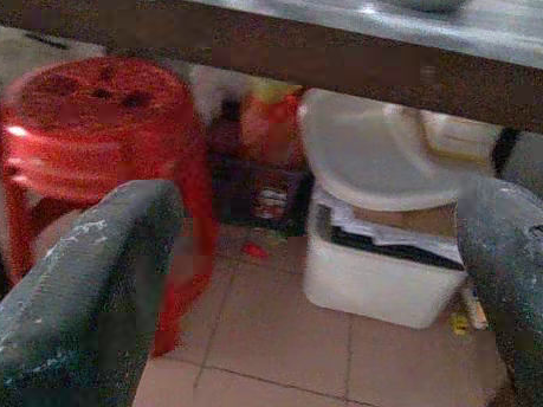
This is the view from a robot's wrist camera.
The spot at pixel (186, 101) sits 31in from the camera.
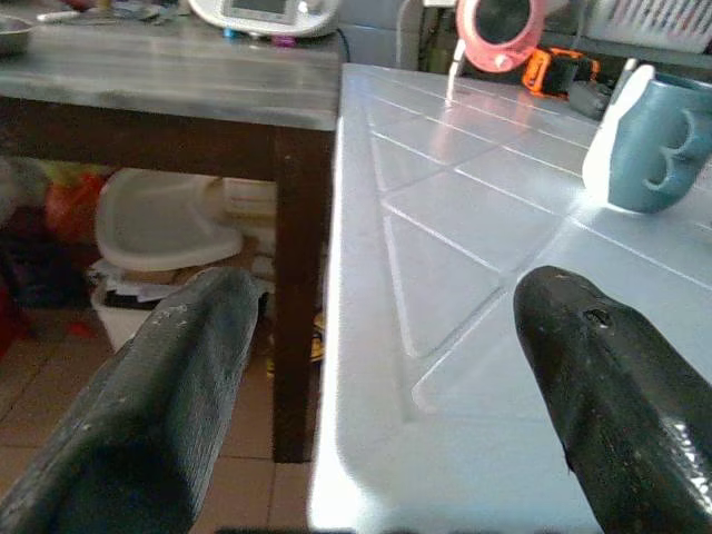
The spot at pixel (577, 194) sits 14in from the camera.
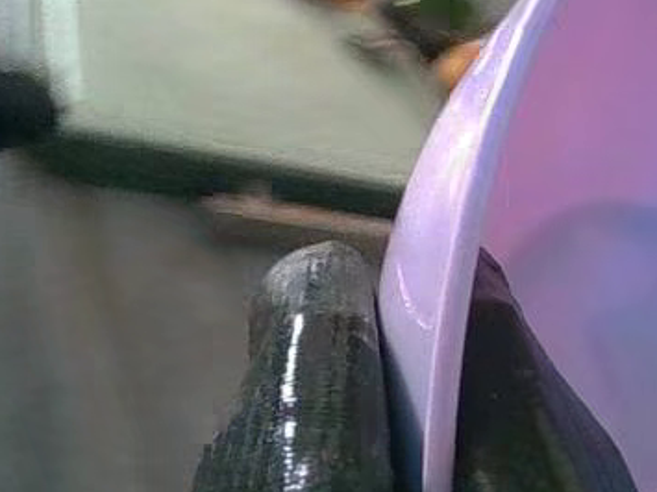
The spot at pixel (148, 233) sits 11in from the camera.
